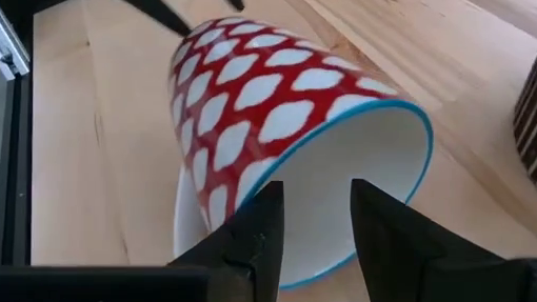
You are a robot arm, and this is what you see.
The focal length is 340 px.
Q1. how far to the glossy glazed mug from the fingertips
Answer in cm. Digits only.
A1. 3.0

